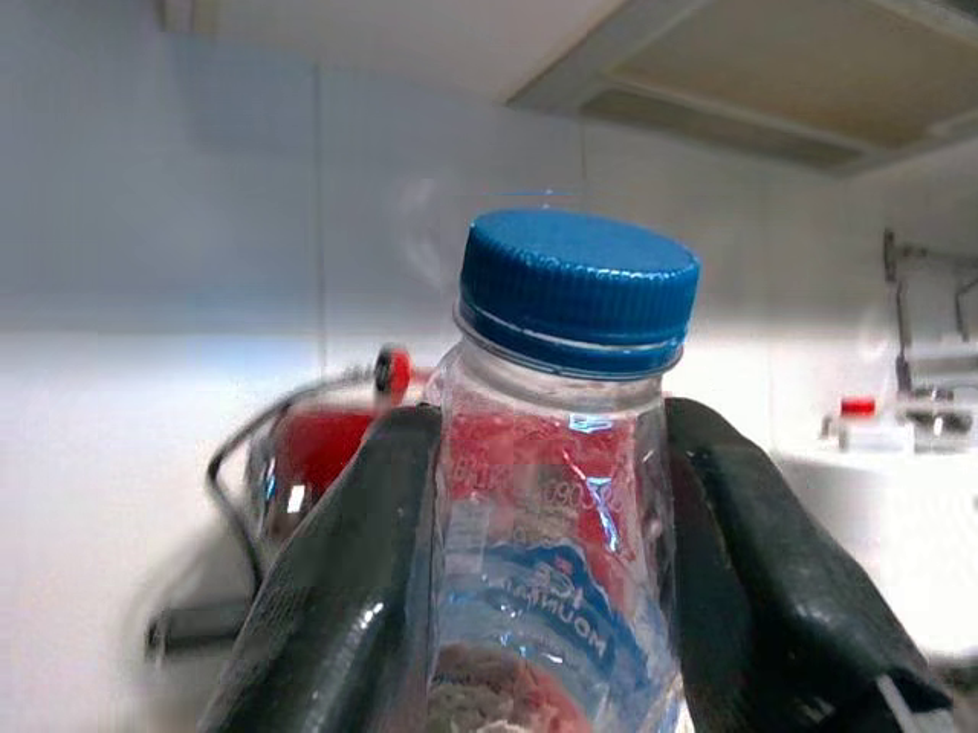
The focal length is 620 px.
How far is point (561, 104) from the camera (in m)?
0.560
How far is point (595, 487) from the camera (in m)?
0.075
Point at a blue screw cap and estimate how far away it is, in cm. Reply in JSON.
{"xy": [576, 292], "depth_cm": 6.6}
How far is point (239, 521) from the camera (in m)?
0.406
